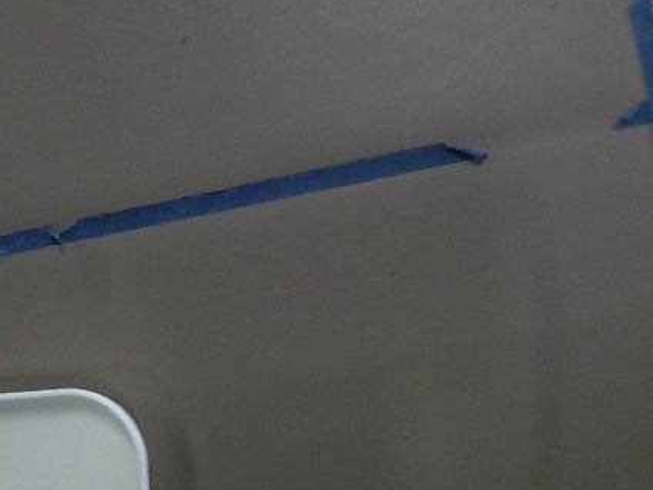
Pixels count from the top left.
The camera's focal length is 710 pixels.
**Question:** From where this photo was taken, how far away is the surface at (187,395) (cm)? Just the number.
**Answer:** 31.1

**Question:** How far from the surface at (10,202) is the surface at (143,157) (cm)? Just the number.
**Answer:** 6.7

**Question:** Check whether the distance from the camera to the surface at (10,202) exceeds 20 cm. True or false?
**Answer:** True

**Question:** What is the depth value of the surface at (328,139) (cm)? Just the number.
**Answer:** 31.5

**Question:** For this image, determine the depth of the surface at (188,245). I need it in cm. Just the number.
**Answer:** 31.6

